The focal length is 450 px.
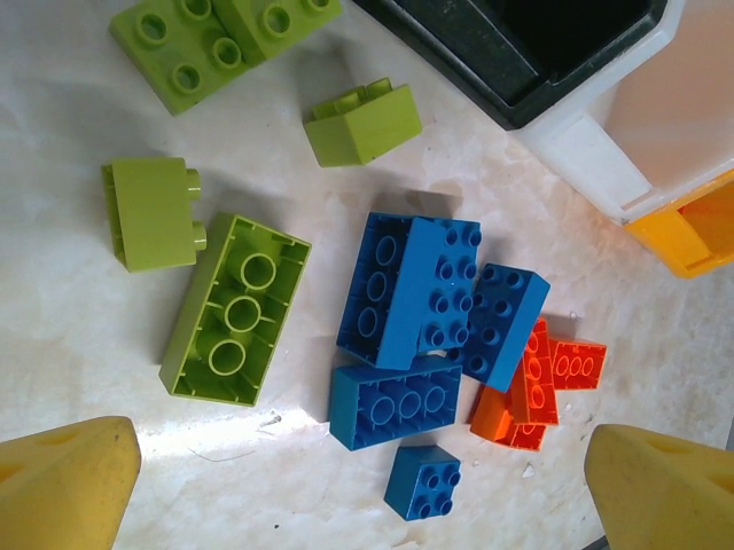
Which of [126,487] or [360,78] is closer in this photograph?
[126,487]

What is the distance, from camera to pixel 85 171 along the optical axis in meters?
0.142

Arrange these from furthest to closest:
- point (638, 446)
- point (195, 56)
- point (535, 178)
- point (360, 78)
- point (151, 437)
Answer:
point (535, 178), point (360, 78), point (151, 437), point (195, 56), point (638, 446)

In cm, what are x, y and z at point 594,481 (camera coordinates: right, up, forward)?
(4.8, -4.2, 9.2)

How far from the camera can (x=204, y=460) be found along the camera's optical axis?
0.182 metres

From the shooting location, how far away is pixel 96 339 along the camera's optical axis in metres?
0.153

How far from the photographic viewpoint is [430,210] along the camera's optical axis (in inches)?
8.96

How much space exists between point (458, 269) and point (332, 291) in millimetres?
62

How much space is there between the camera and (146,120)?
5.89 inches

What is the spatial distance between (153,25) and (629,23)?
17.1 centimetres

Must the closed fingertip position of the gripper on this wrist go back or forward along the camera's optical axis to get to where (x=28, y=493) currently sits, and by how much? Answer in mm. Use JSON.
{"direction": "back", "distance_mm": 29}

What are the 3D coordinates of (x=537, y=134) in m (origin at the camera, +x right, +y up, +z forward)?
(0.083, 0.068, 0.210)

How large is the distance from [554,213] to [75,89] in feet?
0.854

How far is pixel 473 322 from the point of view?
0.245 metres

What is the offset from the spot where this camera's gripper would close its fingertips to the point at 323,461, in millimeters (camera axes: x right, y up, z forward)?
(-18, -54, 123)

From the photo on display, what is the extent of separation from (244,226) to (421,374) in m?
0.107

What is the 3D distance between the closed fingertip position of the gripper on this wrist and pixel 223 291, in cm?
8.8

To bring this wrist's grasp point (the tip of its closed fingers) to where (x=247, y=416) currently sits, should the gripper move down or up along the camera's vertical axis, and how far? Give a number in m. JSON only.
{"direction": "down", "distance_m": 0.024}

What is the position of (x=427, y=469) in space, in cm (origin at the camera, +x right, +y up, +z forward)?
(3.5, -9.9, 23.3)

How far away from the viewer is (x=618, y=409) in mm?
391

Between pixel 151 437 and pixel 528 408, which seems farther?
pixel 528 408

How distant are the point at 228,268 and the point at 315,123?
0.065m

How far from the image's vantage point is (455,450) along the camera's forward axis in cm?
27.3

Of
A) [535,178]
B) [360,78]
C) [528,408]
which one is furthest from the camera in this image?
[535,178]

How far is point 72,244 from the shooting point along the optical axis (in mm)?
144

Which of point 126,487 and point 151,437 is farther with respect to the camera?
point 151,437
